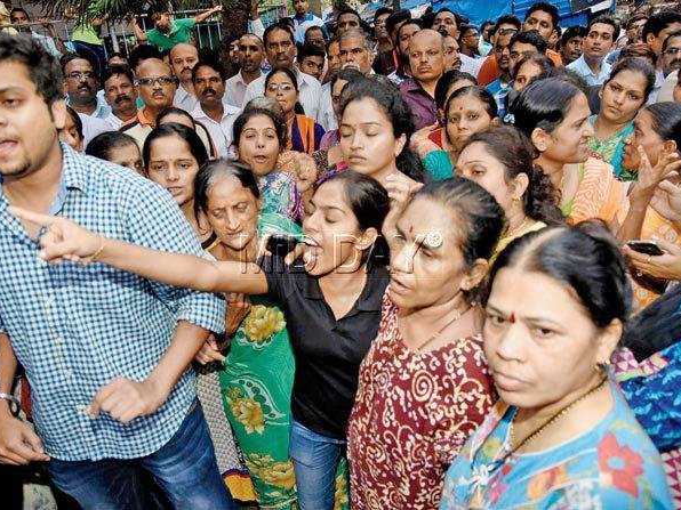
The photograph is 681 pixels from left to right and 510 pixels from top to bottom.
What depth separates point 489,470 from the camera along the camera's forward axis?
4.31ft

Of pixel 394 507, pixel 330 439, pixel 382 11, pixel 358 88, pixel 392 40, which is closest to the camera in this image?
pixel 394 507

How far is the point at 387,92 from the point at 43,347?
6.44ft

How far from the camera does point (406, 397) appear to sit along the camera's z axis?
1591mm

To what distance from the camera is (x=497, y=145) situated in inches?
87.7

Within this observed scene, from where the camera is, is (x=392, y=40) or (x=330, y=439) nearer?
(x=330, y=439)

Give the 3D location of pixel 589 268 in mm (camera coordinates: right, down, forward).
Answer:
(554, 31, 1162)

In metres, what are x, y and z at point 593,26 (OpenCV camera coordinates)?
(2.81, -2.53, 5.79)

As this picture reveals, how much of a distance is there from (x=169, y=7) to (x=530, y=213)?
27.9 ft

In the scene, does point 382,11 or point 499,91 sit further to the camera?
point 382,11

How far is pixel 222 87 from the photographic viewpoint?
470 cm

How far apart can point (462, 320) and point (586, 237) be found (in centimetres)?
52

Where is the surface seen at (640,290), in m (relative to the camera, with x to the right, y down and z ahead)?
(1.41, 0.17, 2.45)

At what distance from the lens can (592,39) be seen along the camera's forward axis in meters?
5.75

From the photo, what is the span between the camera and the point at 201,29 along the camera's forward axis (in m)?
9.16

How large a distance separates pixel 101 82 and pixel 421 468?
261 inches

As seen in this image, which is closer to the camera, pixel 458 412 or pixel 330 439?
pixel 458 412

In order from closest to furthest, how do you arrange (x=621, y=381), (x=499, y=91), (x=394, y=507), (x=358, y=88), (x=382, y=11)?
(x=621, y=381), (x=394, y=507), (x=358, y=88), (x=499, y=91), (x=382, y=11)

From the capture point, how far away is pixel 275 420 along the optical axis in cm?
232

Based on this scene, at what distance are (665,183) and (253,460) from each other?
235 centimetres

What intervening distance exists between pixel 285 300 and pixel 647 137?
2244mm

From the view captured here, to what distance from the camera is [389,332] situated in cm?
173

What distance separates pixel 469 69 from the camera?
6.54 meters
